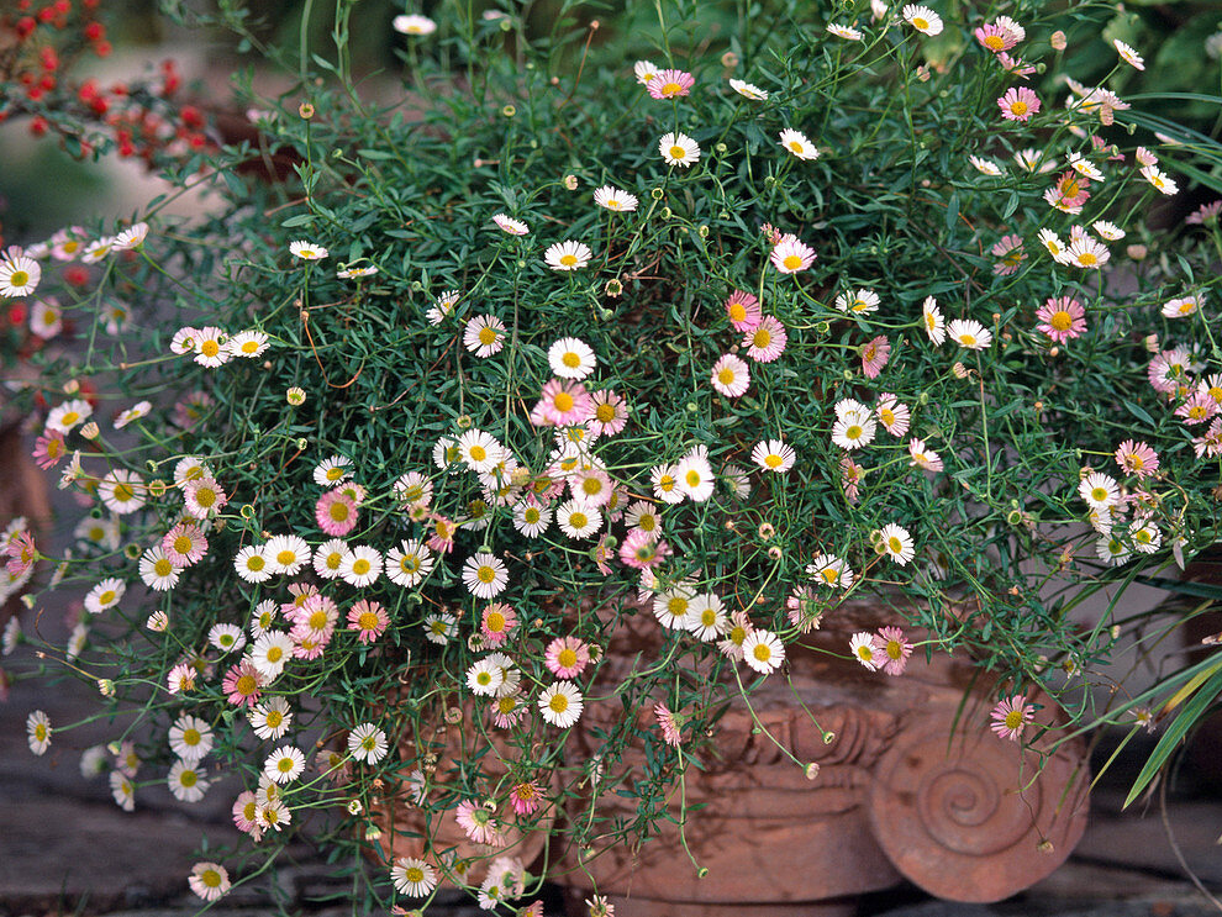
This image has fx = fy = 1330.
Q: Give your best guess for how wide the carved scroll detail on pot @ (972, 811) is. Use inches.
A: The carved scroll detail on pot @ (972, 811): about 3.4 inches.
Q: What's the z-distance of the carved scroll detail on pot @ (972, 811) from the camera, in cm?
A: 55.0 centimeters from the camera.
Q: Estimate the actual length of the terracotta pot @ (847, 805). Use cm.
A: 29.0 centimeters.
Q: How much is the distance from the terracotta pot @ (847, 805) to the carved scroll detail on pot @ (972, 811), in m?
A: Somewhere around 0.051 meters.
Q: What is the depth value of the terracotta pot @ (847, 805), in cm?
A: It's roughly 55.1 centimeters from the lens.
